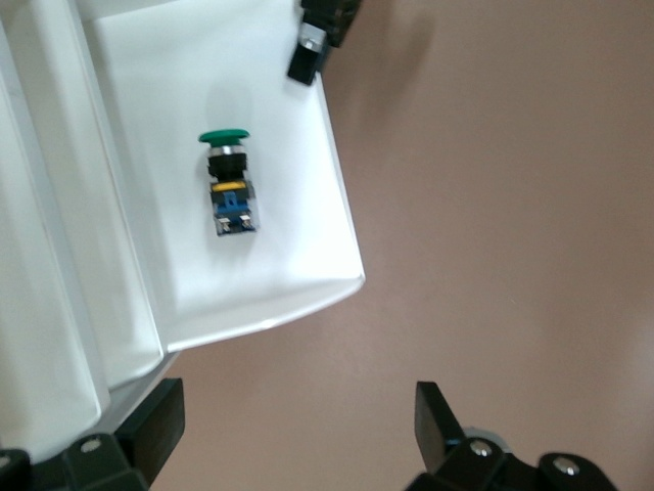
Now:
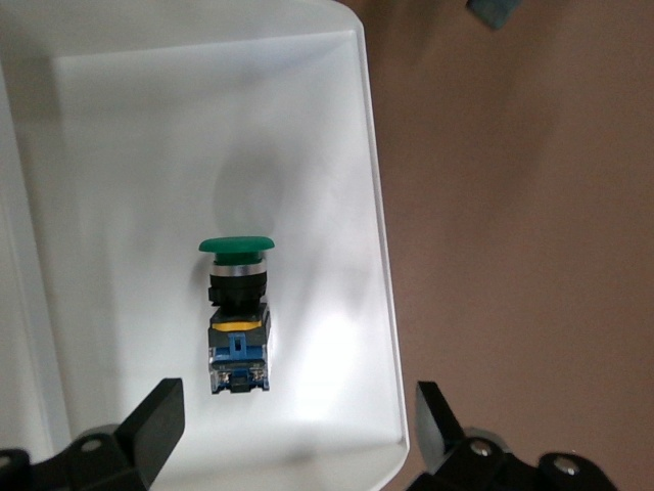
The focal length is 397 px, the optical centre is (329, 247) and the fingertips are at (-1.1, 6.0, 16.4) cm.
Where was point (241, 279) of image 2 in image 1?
[228, 156]
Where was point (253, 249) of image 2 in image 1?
[235, 134]
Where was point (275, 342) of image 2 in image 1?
[259, 207]
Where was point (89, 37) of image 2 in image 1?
[119, 1]
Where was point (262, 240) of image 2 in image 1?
[240, 131]
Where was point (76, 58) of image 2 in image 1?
[110, 18]
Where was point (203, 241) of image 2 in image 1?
[201, 135]
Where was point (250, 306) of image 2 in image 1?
[237, 174]
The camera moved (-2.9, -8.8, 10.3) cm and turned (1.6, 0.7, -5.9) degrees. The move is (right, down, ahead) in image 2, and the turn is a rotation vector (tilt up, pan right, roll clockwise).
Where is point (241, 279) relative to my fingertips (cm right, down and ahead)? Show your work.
Match in image 1: (228, 156)
Lens distortion: small
With the camera's turn undone = (228, 156) rotated by (-1.6, -0.7, 5.9) degrees = (233, 157)
Parallax in y = 157 - 279 = -122 px
Pixels from centre = 157 - 247 = -90 px
Depth = (focal length · move down - pixels from centre · move ahead) / parallax = (397 · (-8.8) - (-90) · 10.3) / (-122) = (-3493.6 - (-927)) / (-122) = -2566.6 / (-122) = 21.0 cm
Right of the camera = (x - centre x) · depth / focal length = (241 - 329) · 21.0 / 397 = -4.7 cm
Down from the camera = (y - centre y) · depth / focal length = (279 - 247) · 21.0 / 397 = 1.7 cm
From the fingertips = (right, down, depth) - fingertips = (-4.7, 1.7, 21.0) - (-1.1, 6.0, 16.4) = (-3.6, -4.3, 4.6) cm
If I closed now, would that point be between the fingertips? no
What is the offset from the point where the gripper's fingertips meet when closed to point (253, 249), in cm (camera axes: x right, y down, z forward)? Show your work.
Match in image 1: (235, 134)
Lens distortion: small
With the camera's turn undone = (235, 134) rotated by (-1.6, -0.7, 5.9) degrees = (242, 136)
Parallax in y = 136 - 249 = -113 px
Pixels from centre = 136 - 247 = -111 px
Depth = (focal length · move down - pixels from centre · move ahead) / parallax = (397 · (-8.8) - (-111) · 10.3) / (-113) = (-3493.6 - (-1143.3)) / (-113) = -2350.3 / (-113) = 20.8 cm
Right of the camera = (x - centre x) · depth / focal length = (253 - 329) · 20.8 / 397 = -4.0 cm
Down from the camera = (y - centre y) · depth / focal length = (249 - 247) · 20.8 / 397 = 0.1 cm
From the fingertips = (right, down, depth) - fingertips = (-4.0, 0.1, 20.8) - (-1.1, 6.0, 16.4) = (-2.9, -5.9, 4.4) cm
If I closed now, would that point be between the fingertips? no
